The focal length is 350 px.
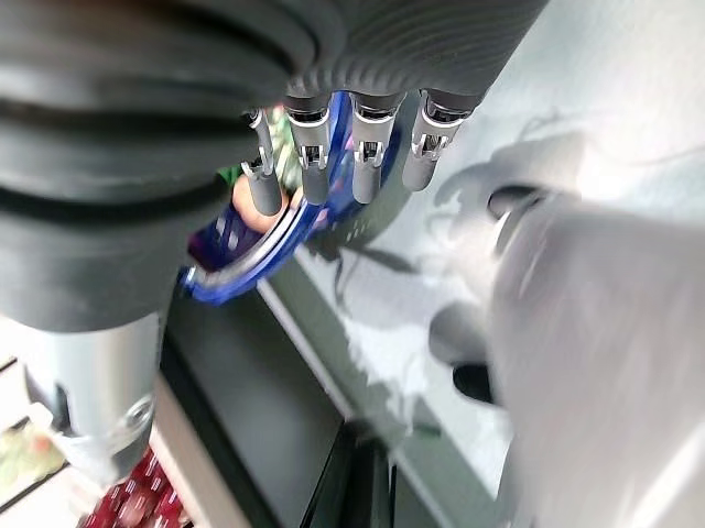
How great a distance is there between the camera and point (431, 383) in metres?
0.688

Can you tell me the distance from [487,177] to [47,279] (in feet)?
2.039

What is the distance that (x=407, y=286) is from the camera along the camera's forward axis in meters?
0.670

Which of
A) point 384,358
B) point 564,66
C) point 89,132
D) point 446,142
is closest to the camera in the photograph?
point 89,132

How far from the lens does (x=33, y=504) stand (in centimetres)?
42.5

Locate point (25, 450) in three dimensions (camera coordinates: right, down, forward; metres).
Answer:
(-0.386, 0.214, 0.435)

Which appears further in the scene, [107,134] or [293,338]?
[293,338]

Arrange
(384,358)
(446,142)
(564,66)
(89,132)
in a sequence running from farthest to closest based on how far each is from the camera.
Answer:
1. (384,358)
2. (564,66)
3. (446,142)
4. (89,132)

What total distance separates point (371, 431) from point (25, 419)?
0.578 meters

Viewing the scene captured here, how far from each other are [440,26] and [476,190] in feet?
1.877

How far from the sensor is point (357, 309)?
2.392ft

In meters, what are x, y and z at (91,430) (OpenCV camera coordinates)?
(-0.045, 0.028, 0.064)

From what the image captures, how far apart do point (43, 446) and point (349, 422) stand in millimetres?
492

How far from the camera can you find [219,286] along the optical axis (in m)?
0.375

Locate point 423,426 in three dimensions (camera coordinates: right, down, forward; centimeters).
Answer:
(18.1, 29.9, 71.3)

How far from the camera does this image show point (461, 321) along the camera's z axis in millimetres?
638

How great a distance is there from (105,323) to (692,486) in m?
0.195

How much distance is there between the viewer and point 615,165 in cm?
50.2

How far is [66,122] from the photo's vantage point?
1.56 inches

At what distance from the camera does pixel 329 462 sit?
539 millimetres

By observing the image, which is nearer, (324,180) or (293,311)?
(324,180)

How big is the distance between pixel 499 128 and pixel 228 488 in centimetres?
60.7
